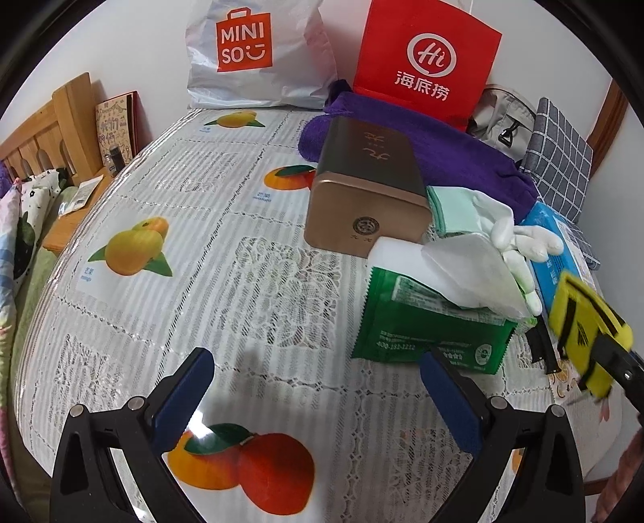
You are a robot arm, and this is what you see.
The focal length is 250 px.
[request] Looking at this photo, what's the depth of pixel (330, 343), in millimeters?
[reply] 148 mm
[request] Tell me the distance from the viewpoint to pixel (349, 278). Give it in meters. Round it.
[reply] 0.18 m
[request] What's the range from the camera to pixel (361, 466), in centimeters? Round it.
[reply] 11 cm
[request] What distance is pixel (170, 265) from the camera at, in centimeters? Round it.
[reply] 16 cm
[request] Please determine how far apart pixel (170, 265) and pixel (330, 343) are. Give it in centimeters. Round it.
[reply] 13 cm
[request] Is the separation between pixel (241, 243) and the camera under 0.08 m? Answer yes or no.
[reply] No
